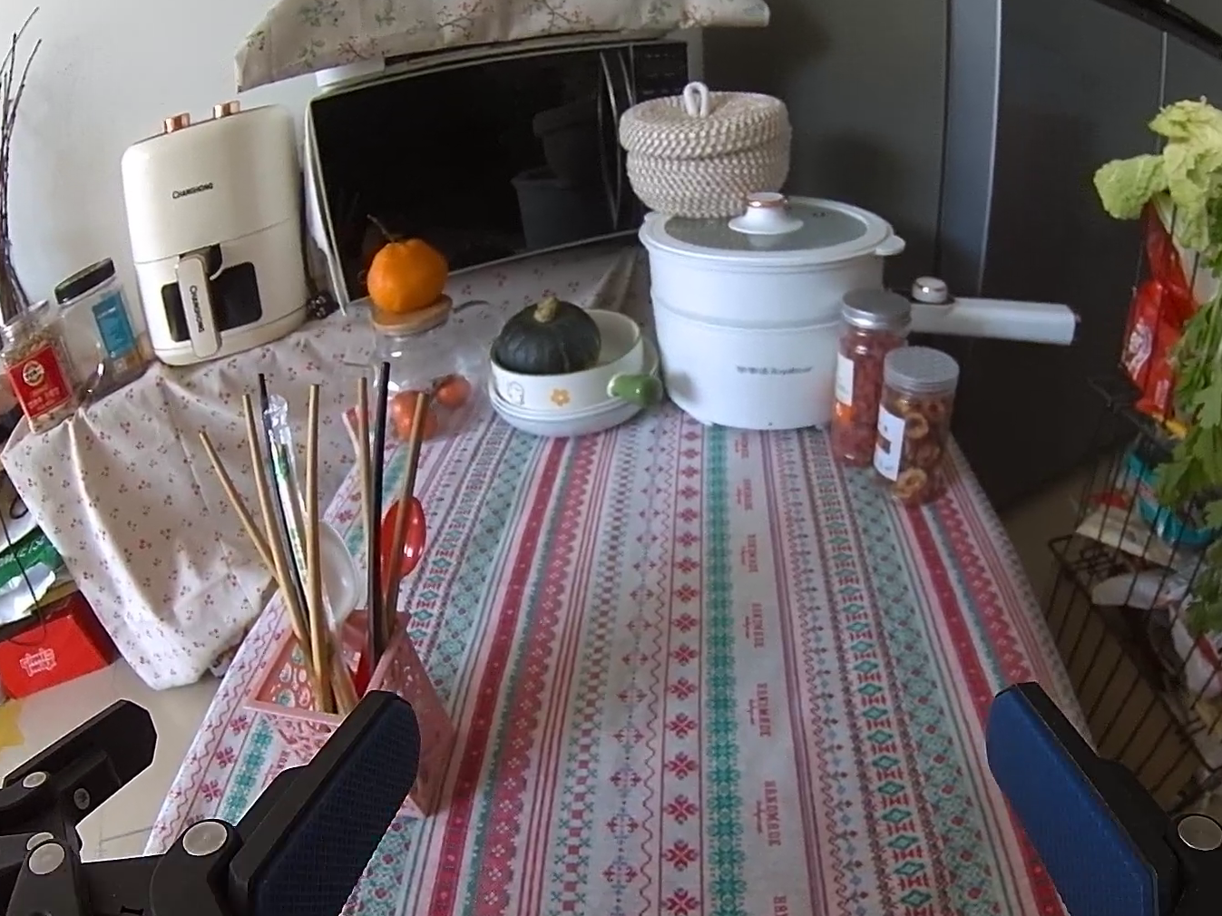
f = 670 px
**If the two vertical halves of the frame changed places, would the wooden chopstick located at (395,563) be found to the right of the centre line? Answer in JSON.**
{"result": "yes"}

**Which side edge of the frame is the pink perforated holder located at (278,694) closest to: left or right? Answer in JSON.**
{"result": "left"}

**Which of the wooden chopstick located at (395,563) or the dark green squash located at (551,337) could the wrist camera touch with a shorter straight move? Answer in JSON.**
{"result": "the wooden chopstick"}

